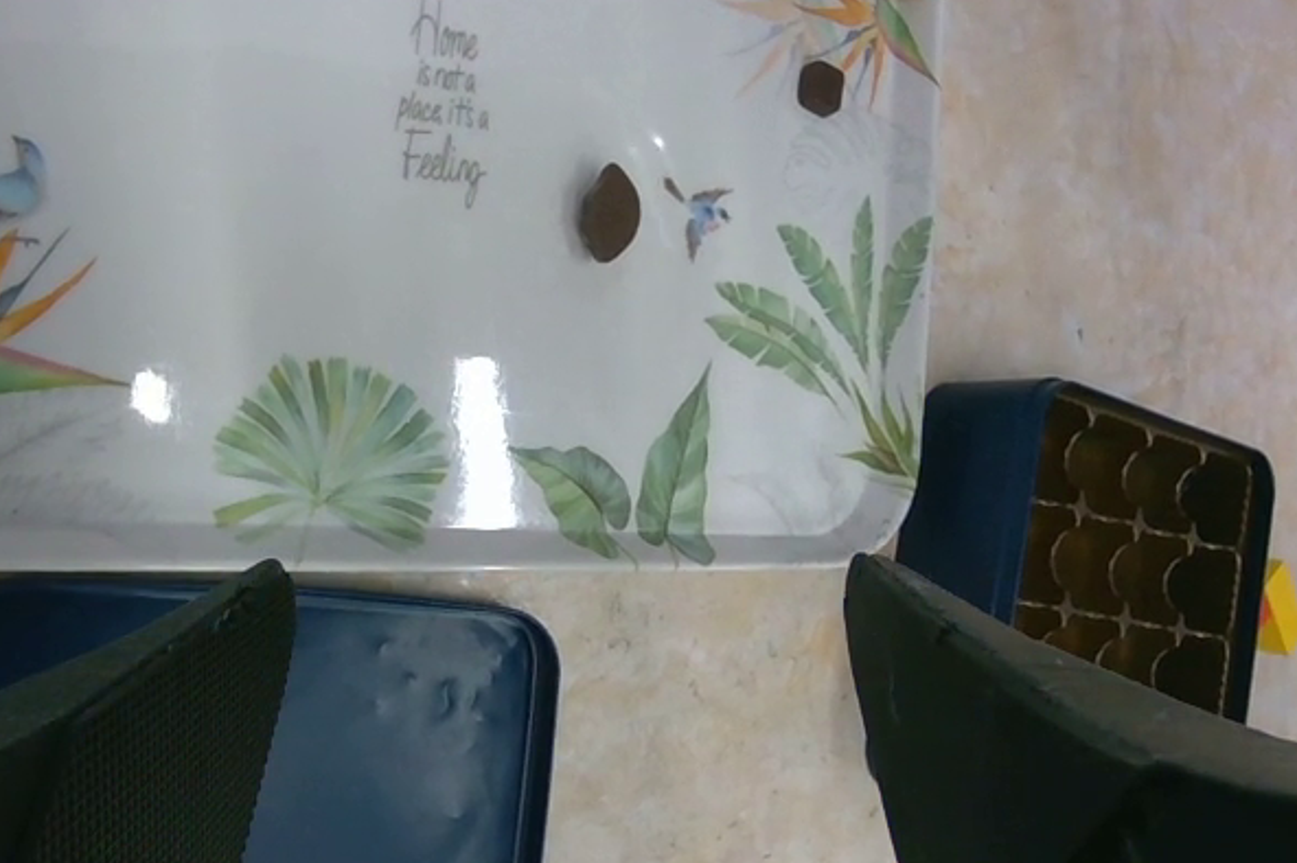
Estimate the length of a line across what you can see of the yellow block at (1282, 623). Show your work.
Real size ≈ 4.7 cm
Opposite edges: (1279, 653), (1290, 571)
Apparent size = √((1290 - 1279)² + (653 - 571)²) = 83 px
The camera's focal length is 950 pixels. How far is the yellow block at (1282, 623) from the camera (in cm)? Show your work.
Depth = focal length · real size / apparent size = 950 · 4.7 / 83 = 53.8 cm
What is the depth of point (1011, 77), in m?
0.446
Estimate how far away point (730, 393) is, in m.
0.364
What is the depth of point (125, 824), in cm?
9.2
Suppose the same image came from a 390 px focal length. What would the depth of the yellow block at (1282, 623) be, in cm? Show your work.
Depth = focal length · real size / apparent size = 390 · 4.7 / 83 = 22.1 cm
